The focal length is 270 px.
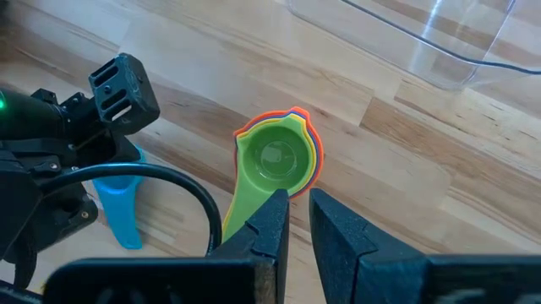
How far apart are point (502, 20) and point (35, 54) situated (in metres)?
0.550

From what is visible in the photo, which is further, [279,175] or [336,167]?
[336,167]

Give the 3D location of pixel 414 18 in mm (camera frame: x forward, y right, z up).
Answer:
(304, 156, 152)

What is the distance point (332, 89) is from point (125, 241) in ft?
0.974

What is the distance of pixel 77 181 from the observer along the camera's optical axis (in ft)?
0.555

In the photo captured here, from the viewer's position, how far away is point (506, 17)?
29.7cm

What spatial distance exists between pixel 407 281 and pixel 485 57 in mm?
355

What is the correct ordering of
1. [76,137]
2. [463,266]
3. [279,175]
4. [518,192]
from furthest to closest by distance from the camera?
[518,192] → [279,175] → [76,137] → [463,266]

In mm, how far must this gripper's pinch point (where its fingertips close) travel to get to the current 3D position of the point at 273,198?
19

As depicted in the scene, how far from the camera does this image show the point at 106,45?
330 millimetres

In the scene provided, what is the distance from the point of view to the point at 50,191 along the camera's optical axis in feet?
0.532

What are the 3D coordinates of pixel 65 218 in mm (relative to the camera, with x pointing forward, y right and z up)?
(168, -131, -41)

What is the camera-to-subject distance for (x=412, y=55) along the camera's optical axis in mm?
305

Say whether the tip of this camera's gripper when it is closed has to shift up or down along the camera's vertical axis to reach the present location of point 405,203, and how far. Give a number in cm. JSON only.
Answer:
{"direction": "down", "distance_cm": 3.8}

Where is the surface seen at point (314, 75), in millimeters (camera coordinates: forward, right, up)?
(312, 45, 89)

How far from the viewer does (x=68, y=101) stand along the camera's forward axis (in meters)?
0.213

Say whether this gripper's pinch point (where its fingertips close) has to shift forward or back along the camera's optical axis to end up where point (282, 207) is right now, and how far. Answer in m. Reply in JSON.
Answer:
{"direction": "back", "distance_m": 0.024}

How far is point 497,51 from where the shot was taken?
0.298 metres

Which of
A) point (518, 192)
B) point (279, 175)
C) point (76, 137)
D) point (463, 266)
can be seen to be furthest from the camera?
point (518, 192)

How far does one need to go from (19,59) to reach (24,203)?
11.48 inches

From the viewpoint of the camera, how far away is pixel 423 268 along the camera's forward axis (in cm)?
3.9

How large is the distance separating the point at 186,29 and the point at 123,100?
182 millimetres

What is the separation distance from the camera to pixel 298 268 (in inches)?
12.33

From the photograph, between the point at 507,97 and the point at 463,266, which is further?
the point at 507,97

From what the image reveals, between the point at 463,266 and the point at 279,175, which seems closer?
the point at 463,266

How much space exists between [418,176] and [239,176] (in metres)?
0.199

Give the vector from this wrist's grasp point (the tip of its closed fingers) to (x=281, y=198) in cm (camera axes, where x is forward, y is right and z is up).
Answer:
(-1.5, -0.9, 0.3)
